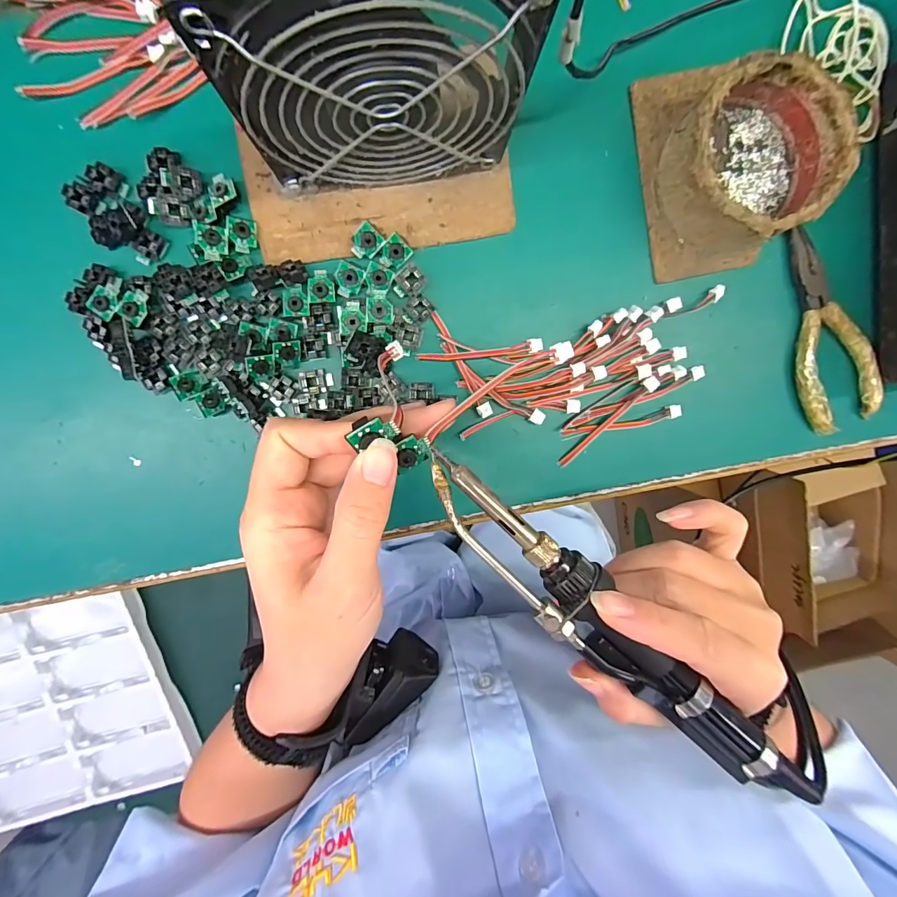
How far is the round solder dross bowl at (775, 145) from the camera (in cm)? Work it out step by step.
Endpoints: (769, 52), (769, 238)
Actual size ≈ 10.0 cm
Apparent size = 238 - 52 = 186 px
Focal length ≈ 430 px
Distance from the camera = focal length × actual size / apparent size = 430 × 10.0 / 186 = 23.1 cm
